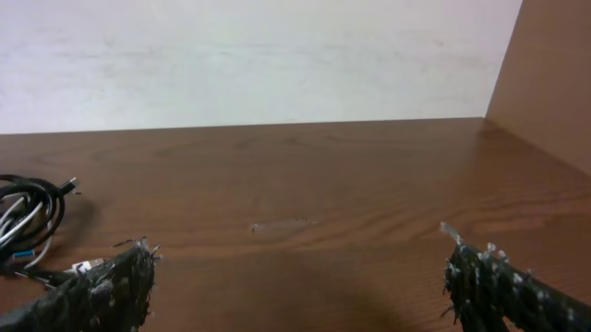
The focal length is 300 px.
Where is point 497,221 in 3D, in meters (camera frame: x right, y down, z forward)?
(0.261, 0.073, 0.378)

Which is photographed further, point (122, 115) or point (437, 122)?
point (437, 122)

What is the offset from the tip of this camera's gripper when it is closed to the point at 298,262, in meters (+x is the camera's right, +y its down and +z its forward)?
(0.007, 0.068, 0.220)

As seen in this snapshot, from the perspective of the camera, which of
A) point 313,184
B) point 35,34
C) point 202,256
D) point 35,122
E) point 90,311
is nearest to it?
point 90,311

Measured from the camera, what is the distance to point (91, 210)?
374 mm

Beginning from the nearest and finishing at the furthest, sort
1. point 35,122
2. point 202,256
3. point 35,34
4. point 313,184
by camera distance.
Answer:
point 202,256, point 313,184, point 35,34, point 35,122

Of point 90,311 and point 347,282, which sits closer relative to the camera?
point 90,311

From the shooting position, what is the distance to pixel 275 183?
438 millimetres

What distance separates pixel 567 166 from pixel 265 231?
53.0 cm

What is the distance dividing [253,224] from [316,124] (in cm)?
32.4

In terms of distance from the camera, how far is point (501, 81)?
63.2 centimetres

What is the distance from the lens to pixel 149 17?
19.60 inches

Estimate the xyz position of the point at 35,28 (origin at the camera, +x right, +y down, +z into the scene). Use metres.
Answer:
(-0.418, -0.222, 0.483)

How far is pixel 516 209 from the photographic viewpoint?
0.402m

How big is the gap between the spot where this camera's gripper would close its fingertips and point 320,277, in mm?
221

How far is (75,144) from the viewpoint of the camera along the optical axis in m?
0.523

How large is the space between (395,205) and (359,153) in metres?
0.147

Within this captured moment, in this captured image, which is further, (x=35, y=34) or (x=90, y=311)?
(x=35, y=34)

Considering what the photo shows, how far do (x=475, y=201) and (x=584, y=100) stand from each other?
0.914 feet

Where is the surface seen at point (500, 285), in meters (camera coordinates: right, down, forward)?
(0.049, 0.029, 0.070)

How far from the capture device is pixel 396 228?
0.365m

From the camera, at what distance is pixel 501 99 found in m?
0.636

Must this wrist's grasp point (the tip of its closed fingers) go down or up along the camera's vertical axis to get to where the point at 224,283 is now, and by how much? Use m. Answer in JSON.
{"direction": "down", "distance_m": 0.081}

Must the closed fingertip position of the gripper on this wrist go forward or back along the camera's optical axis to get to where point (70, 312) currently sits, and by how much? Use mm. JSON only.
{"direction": "back", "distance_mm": 30}

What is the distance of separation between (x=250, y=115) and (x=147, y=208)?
0.295 meters

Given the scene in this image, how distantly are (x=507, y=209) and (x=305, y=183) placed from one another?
0.908 ft

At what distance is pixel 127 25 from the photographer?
49.8 cm
